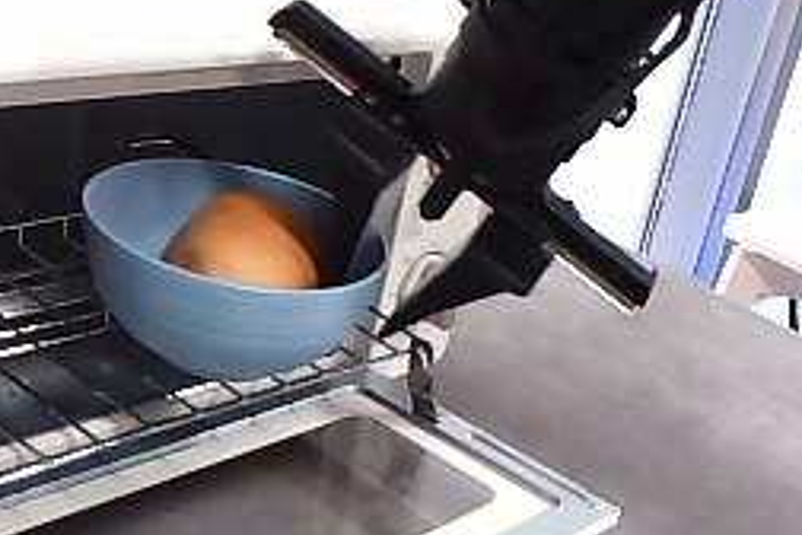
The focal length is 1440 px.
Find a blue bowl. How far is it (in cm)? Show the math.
Location: (218, 329)
Endpoints: (93, 267), (380, 267)
Size in pixels = 380 - 93 = 287 px
True size ≈ 13.3 cm
Distance from the camera = focal length · true size / size in pixels = 1440 · 13.3 / 287 = 66.7 cm
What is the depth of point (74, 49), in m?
0.49
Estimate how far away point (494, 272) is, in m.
0.60
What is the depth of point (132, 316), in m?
0.61
